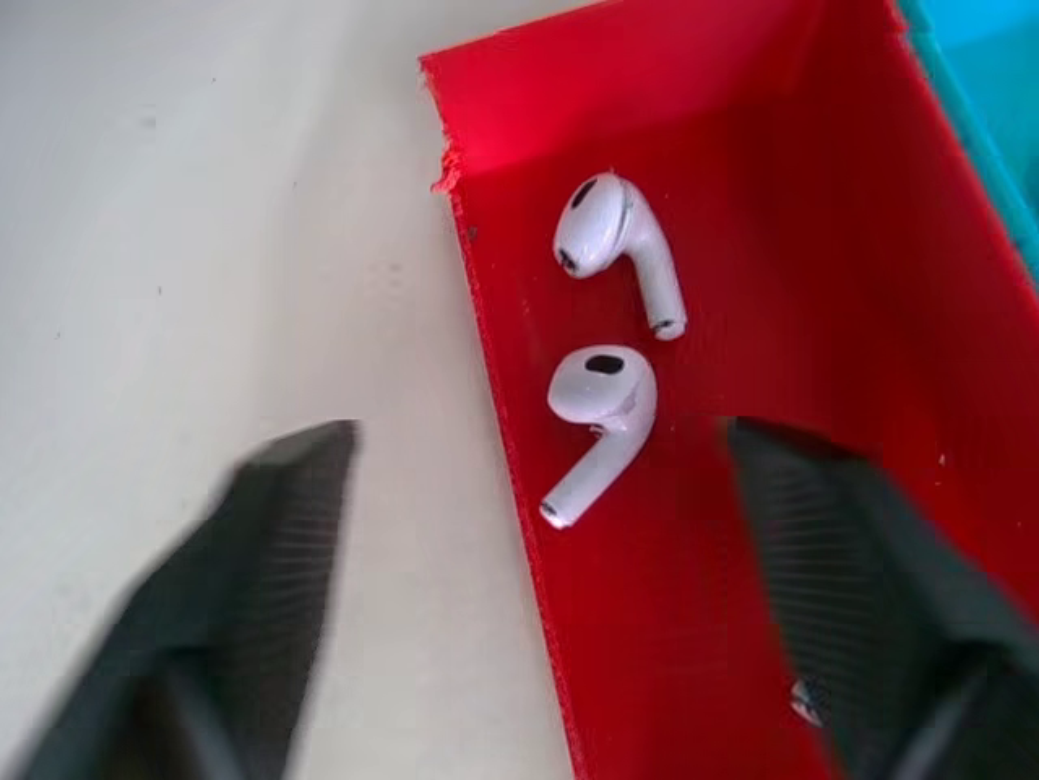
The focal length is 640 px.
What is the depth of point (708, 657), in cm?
11.2
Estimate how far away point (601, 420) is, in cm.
12.6
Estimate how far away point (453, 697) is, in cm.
12.5
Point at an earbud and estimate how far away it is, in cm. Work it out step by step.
Location: (607, 220)
Edges: (566, 204), (680, 286)
Size in the image = sqrt((680 - 566)^2 + (286 - 204)^2) = 140 px
Physical size: about 3.1 cm
Distance from the camera = focal length * physical size / size in the image = 640 * 3.1 / 140 = 14.2 cm
